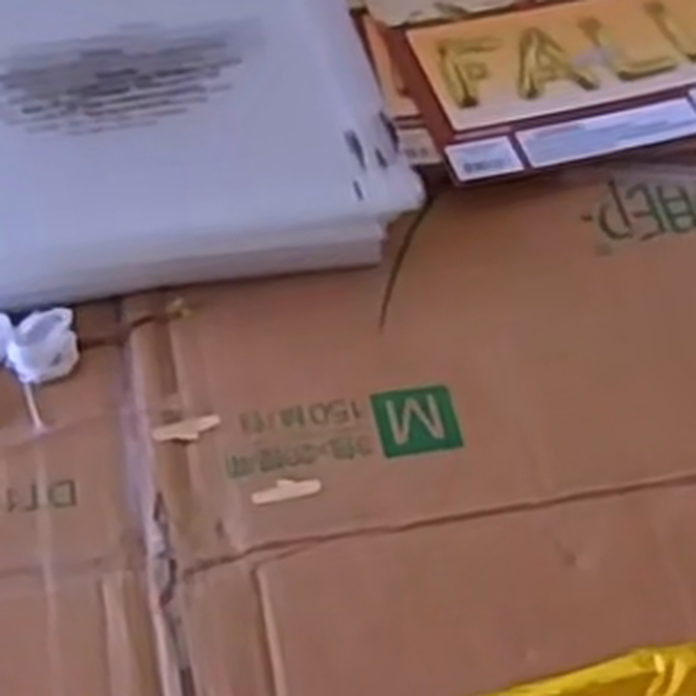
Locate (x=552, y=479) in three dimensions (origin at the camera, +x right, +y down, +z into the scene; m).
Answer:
(0.083, 0.053, 0.545)

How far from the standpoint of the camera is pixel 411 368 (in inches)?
22.72

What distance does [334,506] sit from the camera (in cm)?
53.5

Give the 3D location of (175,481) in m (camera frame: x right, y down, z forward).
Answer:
(-0.069, 0.053, 0.540)

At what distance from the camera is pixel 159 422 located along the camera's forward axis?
0.558 meters

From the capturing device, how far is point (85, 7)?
2.254 ft

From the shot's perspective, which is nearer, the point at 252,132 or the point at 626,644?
the point at 626,644

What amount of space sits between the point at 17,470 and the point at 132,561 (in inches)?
2.49

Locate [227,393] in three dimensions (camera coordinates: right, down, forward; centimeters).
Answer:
(-5.0, 1.9, 56.9)

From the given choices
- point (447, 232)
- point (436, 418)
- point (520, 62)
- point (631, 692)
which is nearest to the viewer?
point (631, 692)

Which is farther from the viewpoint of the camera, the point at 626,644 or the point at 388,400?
the point at 388,400

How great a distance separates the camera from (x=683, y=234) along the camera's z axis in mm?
632

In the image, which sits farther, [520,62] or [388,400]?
[520,62]

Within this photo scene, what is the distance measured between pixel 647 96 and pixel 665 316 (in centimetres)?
13.2

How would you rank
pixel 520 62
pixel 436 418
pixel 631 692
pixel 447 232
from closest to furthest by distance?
1. pixel 631 692
2. pixel 436 418
3. pixel 447 232
4. pixel 520 62

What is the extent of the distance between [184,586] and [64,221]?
0.182 meters

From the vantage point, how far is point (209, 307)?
59.6 cm

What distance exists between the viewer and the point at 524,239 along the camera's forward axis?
24.51 inches

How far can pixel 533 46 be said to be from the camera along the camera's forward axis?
2.265 ft

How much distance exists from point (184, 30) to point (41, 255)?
153 millimetres

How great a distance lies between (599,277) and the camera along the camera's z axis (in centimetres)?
61.3

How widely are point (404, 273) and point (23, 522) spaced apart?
0.647 feet

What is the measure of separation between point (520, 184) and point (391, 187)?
76mm
